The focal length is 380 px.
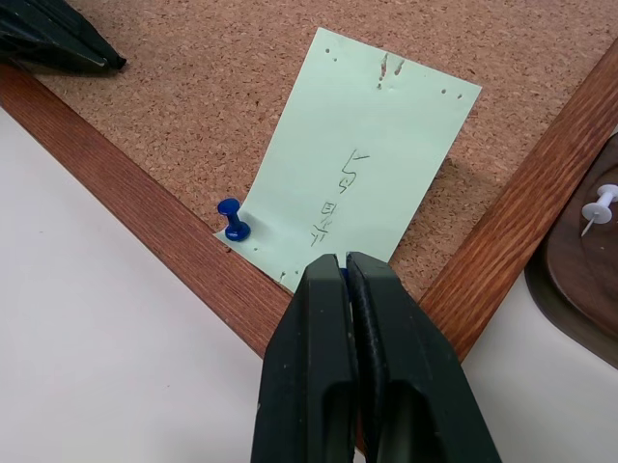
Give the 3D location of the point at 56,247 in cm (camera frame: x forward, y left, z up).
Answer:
(13.5, 8.9, -0.5)

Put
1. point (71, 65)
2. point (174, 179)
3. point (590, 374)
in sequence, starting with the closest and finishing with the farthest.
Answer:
point (590, 374) → point (174, 179) → point (71, 65)

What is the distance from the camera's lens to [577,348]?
0.368 ft

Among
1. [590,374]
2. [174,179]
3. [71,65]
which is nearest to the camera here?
[590,374]

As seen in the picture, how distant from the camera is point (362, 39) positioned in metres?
0.164

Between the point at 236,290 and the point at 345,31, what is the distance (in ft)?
0.412

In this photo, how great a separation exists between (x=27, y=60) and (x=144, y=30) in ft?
0.166

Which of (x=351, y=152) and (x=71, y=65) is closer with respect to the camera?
(x=351, y=152)

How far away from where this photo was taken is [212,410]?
0.108 metres

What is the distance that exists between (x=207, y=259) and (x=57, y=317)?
0.054 metres

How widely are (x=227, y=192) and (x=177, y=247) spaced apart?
0.025m

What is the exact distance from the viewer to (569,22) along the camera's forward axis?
0.539 ft

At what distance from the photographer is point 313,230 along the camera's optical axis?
0.393 feet

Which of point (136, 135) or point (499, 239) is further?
point (136, 135)

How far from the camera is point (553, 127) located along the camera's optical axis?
0.135m

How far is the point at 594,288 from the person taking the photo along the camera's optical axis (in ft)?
0.360

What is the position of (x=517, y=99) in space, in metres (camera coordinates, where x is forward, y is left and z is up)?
(0.145, -0.082, 0.051)

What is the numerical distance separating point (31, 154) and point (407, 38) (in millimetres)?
166

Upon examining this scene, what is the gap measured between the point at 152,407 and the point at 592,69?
200 mm

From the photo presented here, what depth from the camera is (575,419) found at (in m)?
0.103

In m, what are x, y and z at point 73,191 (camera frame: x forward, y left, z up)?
(0.146, 0.089, 0.016)

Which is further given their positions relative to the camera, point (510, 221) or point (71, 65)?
point (71, 65)

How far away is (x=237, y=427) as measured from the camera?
0.106 metres
